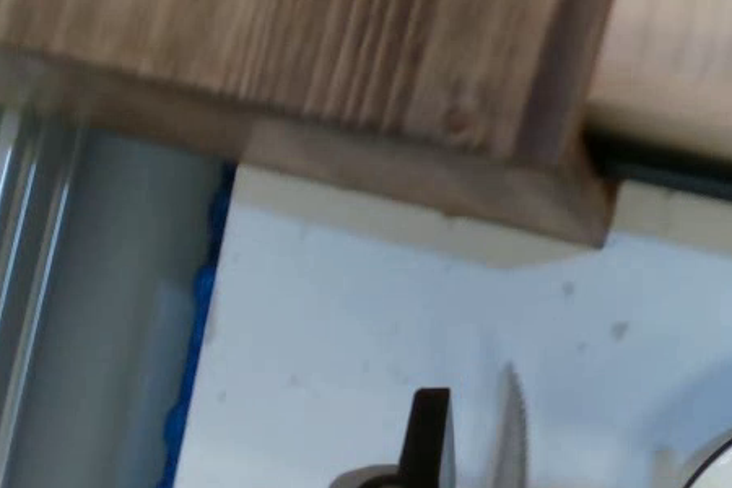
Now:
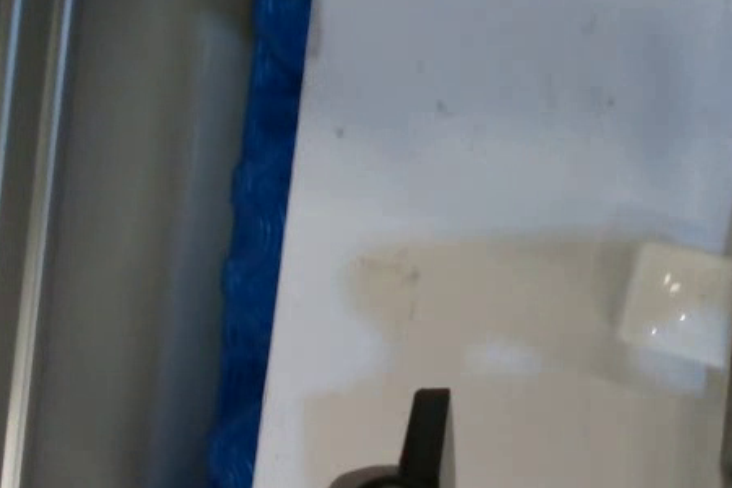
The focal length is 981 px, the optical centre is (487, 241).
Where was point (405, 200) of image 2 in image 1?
[264, 447]
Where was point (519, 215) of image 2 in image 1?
[342, 460]
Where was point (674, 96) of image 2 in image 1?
[448, 378]
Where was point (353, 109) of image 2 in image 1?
[232, 381]
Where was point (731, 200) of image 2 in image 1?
[484, 452]
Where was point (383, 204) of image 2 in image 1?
[247, 450]
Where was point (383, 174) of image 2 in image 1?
[249, 428]
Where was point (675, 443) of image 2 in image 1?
out of view
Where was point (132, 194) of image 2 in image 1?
[79, 434]
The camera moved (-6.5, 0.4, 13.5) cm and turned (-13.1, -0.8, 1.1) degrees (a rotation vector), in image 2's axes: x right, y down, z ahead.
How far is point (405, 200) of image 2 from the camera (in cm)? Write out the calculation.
In image 1: (264, 447)
Lens distortion: small
Without the rotation = (264, 447) rotated by (13.1, 0.8, -1.1) degrees = (285, 223)
Disparity in x = 285 - 405 = -120 px
Pixels from centre = 285 - 487 = -202 px
Depth = (focal length * move right - pixels from centre * move ahead) / disparity = (981 * (-6.5) - (-202) * 13.5) / (-120) = (-6376.5 - (-2727)) / (-120) = -3649.5 / (-120) = 30.4 cm
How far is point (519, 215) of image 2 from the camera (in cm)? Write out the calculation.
In image 1: (342, 460)
Lens distortion: small
Without the rotation = (342, 460) rotated by (13.1, 0.8, -1.1) degrees = (361, 235)
Disparity in x = 361 - 519 = -158 px
Pixels from centre = 361 - 487 = -126 px
Depth = (focal length * move right - pixels from centre * move ahead) / disparity = (981 * (-6.5) - (-126) * 13.5) / (-158) = (-6376.5 - (-1701)) / (-158) = -4675.5 / (-158) = 29.6 cm
